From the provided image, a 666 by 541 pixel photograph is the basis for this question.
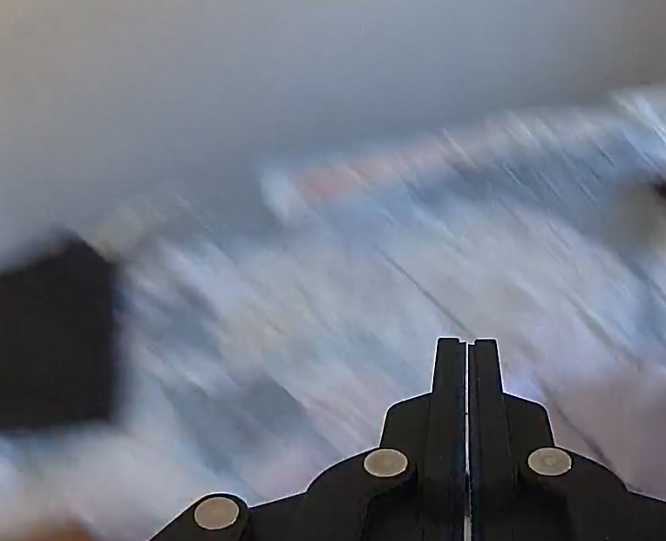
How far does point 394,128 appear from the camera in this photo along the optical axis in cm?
113.9

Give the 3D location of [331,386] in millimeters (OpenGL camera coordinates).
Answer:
(-5, -135, -615)

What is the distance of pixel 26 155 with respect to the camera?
3.272 ft

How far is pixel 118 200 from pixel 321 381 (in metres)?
0.727

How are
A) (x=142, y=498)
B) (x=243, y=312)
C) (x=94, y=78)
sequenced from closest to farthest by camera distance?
(x=142, y=498), (x=243, y=312), (x=94, y=78)

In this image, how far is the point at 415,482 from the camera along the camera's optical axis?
77 millimetres

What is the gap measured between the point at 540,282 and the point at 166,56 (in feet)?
2.607

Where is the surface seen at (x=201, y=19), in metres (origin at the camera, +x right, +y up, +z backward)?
(-0.272, 0.461, -0.918)

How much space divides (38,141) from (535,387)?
1035 mm

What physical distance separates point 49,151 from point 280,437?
0.814 m

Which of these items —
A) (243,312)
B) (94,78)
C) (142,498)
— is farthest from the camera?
(94,78)

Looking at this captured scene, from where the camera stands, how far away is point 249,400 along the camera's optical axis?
24.05 inches

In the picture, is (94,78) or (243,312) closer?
(243,312)

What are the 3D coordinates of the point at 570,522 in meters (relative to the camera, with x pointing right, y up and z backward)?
(0.031, -0.036, -0.063)

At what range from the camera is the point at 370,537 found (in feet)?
0.229

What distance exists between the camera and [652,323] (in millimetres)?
582

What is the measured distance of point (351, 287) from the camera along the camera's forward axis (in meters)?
0.716

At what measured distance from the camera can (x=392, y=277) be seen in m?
0.719

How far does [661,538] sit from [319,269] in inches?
26.84

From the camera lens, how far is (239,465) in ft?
1.810

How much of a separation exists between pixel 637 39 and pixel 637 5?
95 mm

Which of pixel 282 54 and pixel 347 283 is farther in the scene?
pixel 282 54

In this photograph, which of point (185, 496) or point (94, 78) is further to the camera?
point (94, 78)
